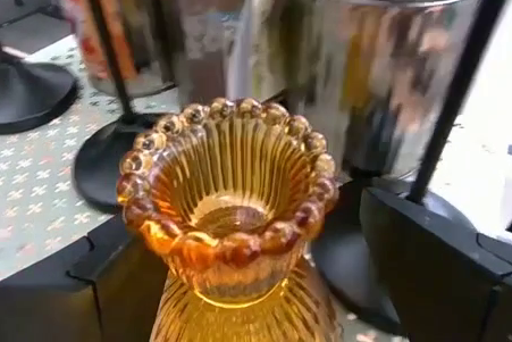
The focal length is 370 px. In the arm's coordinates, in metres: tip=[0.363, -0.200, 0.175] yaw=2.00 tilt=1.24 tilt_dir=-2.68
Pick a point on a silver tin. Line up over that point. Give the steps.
Silver tin: pixel (378, 44)
Going straight down, the gripper lands at: (286, 289)
Gap right in the picture ≈ 0.039 m
Gap up in the picture ≈ 0.049 m
Picture right, in the arm's axes = (cos(yaw), sin(yaw)) = (cos(2.00), sin(2.00)) = (-0.416, 0.909)
Picture up, in the arm's axes = (-sin(yaw), cos(yaw)) = (-0.909, -0.416)
Move = gap right × picture right + gap up × picture up = 0.039 × (-0.416, 0.909) + 0.049 × (-0.909, -0.416) = (-0.061, 0.015) m
Target = tip + move = (0.363, -0.200) + (-0.061, 0.015) = (0.302, -0.185) m
Distance to move = √((-0.061)² + 0.015²) = 0.063 m
Lined up to begin with (within 0.02 m)? 0.063 ≥ 0.02, so no
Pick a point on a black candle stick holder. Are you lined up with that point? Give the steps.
Black candle stick holder: pixel (341, 252)
Going straight down, the gripper lands at: (286, 289)
Gap right in the picture ≈ 0.023 m
Gap up in the picture ≈ 0.008 m
Picture right, in the arm's axes = (cos(yaw), sin(yaw)) = (cos(2.00), sin(2.00)) = (-0.416, 0.909)
Picture up, in the arm's axes = (-sin(yaw), cos(yaw)) = (-0.909, -0.416)
Move = gap right × picture right + gap up × picture up = 0.023 × (-0.416, 0.909) + 0.008 × (-0.909, -0.416) = (-0.017, 0.018) m
Target = tip + move = (0.363, -0.200) + (-0.017, 0.018) = (0.346, -0.182) m
Distance to move = √((-0.017)² + 0.018²) = 0.025 m
Lined up (within 0.02 m)? 0.025 ≥ 0.02, so no
